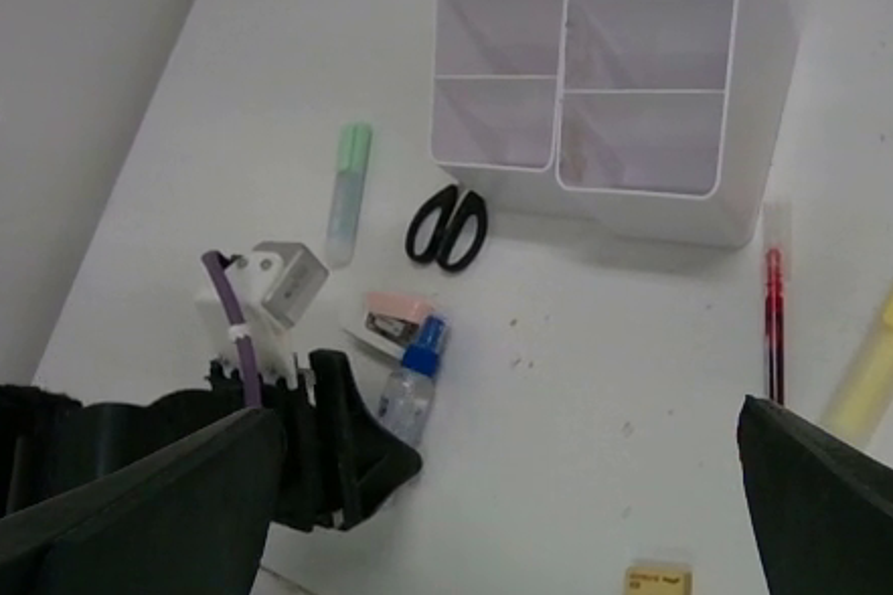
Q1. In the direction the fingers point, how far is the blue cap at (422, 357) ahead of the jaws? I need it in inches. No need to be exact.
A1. approx. 9 inches

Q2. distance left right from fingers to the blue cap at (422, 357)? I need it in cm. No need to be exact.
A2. left: 7 centimeters

